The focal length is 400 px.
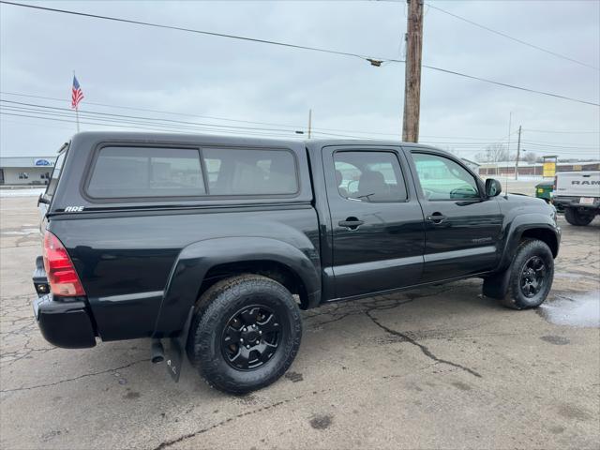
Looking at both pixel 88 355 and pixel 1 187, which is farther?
pixel 1 187

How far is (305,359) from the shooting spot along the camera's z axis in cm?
342

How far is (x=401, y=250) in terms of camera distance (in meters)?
3.58

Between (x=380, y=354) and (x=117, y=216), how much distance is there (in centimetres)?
241

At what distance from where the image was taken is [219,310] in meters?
2.69

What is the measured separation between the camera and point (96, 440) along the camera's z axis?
2.41 metres

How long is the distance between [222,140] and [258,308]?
126 cm

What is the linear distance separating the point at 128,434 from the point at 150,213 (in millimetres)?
1378

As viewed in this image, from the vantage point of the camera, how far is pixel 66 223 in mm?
2344

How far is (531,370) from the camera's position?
3188mm

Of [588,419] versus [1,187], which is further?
[1,187]

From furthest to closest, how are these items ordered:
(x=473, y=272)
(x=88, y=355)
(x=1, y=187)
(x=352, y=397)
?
(x=1, y=187) → (x=473, y=272) → (x=88, y=355) → (x=352, y=397)

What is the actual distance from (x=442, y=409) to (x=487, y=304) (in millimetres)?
2498

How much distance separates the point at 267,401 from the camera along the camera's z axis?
2.81m

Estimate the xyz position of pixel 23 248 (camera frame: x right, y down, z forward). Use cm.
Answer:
(-599, 52, 866)

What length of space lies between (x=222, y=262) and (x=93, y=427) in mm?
1317

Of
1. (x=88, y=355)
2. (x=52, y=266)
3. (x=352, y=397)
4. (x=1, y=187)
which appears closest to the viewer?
(x=52, y=266)

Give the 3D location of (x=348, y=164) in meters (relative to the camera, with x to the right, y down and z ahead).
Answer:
(0.42, -0.53, 3.50)

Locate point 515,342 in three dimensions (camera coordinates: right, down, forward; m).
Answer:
(2.00, 1.10, 3.71)

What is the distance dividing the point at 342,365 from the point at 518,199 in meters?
2.81

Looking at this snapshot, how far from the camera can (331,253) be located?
322cm

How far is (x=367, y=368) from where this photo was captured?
3.24m

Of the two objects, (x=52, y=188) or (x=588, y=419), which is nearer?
(x=588, y=419)
